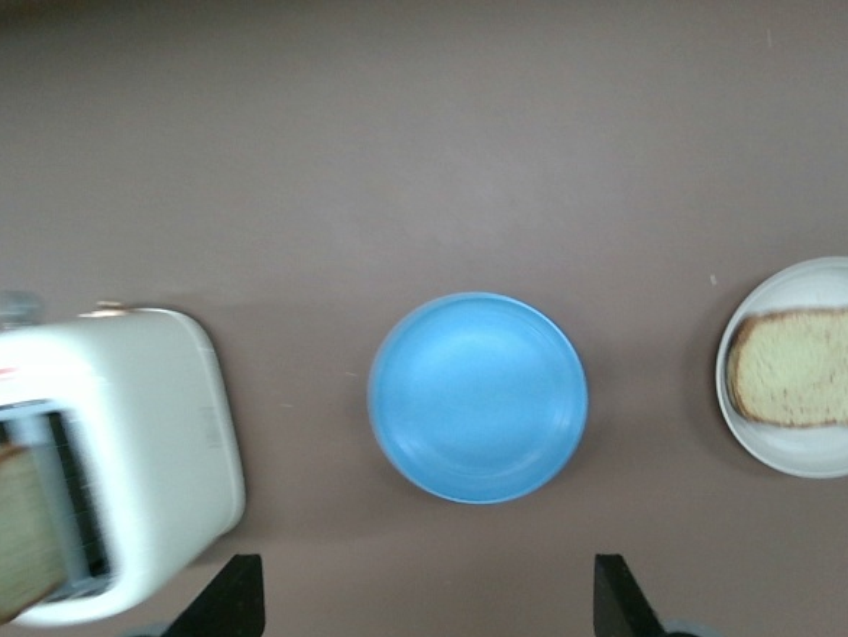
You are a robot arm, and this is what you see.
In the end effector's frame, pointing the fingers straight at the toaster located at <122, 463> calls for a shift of 23.9 centimeters left and 3.8 centimeters down.
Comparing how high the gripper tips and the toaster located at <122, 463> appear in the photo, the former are lower.
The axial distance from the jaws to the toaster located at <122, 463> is 23.5 centimeters.
